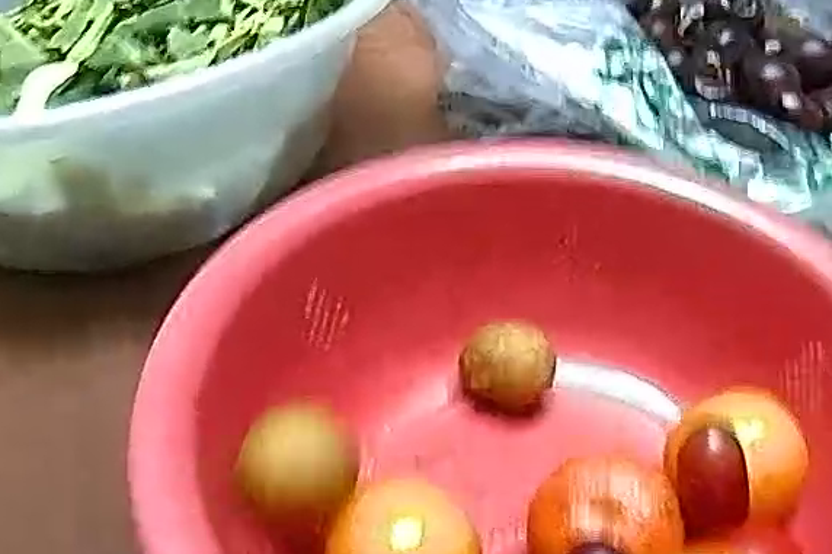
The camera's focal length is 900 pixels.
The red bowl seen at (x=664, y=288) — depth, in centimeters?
About 27.6cm from the camera.
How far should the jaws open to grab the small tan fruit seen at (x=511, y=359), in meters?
0.028m or so.
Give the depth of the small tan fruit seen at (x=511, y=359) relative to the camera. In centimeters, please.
26.5cm, roughly.
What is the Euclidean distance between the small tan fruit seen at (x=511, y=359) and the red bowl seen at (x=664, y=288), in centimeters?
I'd say 5.5cm.
